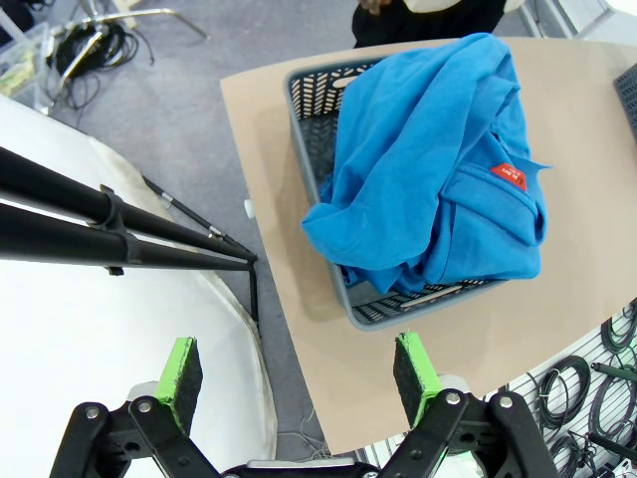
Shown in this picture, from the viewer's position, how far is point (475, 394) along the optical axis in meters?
0.50

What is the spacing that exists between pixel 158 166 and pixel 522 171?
4.510 ft

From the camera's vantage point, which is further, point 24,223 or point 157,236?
point 157,236

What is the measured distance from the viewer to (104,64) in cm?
135.9

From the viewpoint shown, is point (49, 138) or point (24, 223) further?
point (49, 138)

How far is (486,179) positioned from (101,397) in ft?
1.83

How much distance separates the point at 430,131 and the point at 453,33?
659mm

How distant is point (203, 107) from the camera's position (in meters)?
1.40

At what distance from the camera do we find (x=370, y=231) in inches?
12.68

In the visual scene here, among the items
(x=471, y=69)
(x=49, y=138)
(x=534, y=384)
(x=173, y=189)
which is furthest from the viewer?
(x=173, y=189)

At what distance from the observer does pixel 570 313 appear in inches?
20.83

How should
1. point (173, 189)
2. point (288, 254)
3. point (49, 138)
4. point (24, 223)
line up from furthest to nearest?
point (173, 189)
point (49, 138)
point (288, 254)
point (24, 223)

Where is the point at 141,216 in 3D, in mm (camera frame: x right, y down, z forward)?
(-167, -24, 315)

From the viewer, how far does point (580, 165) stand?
0.56 metres

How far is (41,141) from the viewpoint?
842mm

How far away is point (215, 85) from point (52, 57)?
949 mm

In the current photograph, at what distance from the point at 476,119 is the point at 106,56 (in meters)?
1.74

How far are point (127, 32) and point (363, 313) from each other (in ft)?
5.77

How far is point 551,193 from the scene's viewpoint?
543 millimetres

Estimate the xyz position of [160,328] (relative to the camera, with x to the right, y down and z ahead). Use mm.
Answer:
(-340, 187, 718)

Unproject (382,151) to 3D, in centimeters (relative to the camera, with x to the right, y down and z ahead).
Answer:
(6.1, -8.5, 33.0)

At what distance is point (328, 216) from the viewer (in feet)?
1.12

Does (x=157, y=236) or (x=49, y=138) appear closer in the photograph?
(x=157, y=236)
